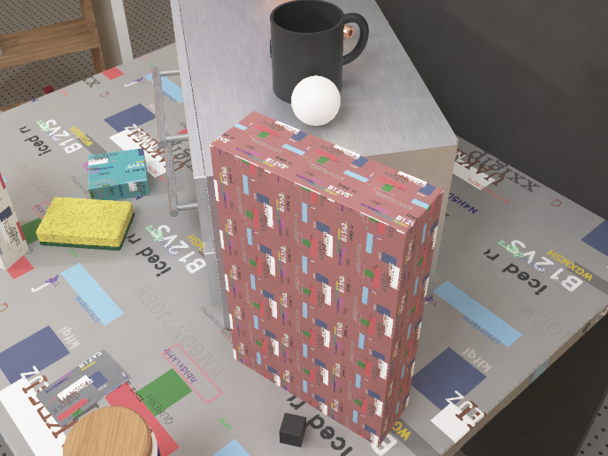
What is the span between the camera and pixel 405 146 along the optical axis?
0.704 meters

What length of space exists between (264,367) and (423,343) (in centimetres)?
18.3

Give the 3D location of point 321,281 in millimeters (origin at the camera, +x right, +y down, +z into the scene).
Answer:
(15, 45, 612)

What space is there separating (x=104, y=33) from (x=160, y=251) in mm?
1673

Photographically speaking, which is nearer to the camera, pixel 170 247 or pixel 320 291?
pixel 320 291

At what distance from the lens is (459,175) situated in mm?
1025

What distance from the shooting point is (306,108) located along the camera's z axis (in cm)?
70.0

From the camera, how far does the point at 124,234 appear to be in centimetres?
92.8

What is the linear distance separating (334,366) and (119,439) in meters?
0.209

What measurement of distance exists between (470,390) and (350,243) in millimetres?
296

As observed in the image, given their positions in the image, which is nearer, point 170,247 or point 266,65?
point 266,65

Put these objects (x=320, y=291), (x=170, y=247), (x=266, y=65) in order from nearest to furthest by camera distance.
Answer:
(x=320, y=291)
(x=266, y=65)
(x=170, y=247)

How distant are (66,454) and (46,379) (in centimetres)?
23.6

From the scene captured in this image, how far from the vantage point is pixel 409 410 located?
2.461ft

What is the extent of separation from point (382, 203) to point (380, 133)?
0.653ft

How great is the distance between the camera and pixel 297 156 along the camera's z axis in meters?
0.579

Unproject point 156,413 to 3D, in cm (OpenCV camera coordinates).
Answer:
(-15.3, 19.3, 74.7)

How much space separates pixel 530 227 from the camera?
0.948 meters

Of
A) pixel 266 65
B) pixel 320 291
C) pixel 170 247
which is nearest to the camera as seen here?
pixel 320 291

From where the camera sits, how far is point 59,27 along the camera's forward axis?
91.39 inches

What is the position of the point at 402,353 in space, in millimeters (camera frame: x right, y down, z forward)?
(88, 112, 647)

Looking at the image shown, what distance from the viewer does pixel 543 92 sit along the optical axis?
0.936 m
